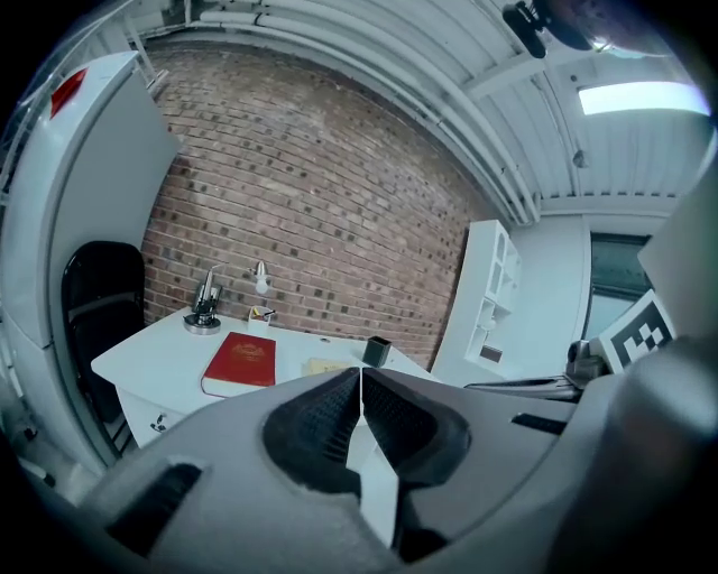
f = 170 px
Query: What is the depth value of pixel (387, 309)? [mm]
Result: It's 1102 mm away.
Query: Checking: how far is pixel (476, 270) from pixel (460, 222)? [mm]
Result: Around 471 mm, point to point.
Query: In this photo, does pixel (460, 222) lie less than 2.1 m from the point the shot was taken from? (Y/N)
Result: Y
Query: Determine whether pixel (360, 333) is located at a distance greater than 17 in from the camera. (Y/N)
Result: Y
